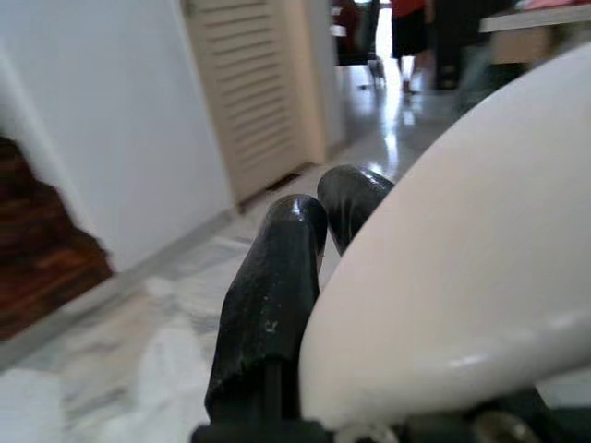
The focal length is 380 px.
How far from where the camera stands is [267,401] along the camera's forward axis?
0.071 metres

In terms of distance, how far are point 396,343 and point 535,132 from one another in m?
0.042

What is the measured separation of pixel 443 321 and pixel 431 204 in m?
0.022

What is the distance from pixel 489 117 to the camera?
71 millimetres

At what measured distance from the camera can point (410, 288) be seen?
0.067 meters

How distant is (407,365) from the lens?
0.200 ft

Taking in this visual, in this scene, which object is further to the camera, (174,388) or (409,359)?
(174,388)

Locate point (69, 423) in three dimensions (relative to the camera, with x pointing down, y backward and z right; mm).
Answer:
(501, -914, -553)

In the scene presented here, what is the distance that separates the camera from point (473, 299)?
0.060 metres

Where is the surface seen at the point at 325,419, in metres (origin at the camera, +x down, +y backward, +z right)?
(0.036, -0.067, 0.005)

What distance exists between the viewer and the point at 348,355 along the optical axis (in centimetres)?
6.9

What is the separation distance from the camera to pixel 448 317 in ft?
0.200

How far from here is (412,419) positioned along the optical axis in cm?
6.0

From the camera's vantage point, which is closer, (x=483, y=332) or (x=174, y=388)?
(x=483, y=332)

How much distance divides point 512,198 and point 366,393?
41 mm

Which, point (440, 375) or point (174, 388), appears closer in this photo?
point (440, 375)

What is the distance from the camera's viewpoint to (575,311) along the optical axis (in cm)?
5.3

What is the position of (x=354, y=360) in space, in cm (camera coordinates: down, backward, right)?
(2.6, -6.7, 1.1)

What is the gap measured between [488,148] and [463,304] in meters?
0.028

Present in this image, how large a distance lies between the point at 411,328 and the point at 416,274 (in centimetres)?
1.0

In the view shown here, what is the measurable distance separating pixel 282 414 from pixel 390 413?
0.065ft
